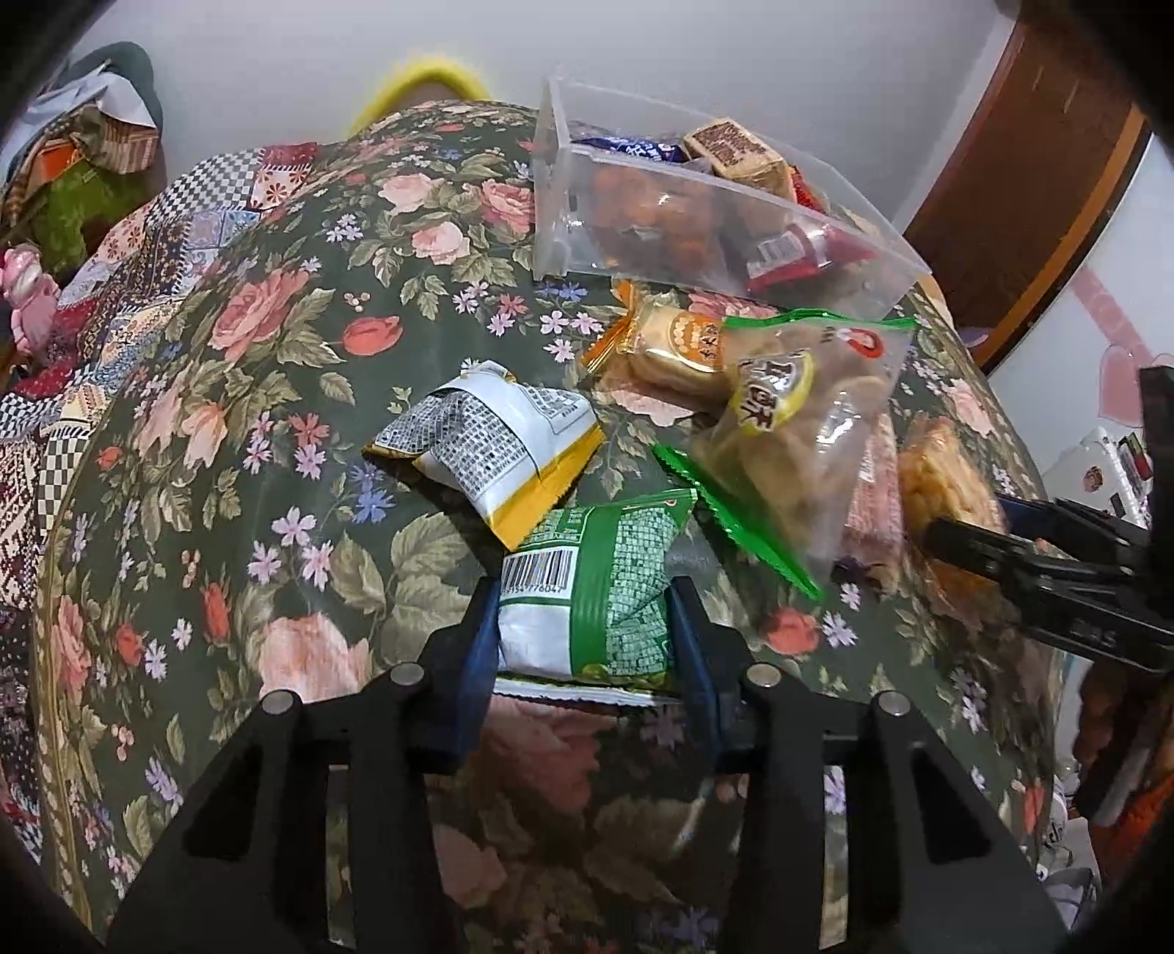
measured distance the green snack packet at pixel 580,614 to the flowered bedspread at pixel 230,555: 122 mm
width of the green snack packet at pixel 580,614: 42 mm
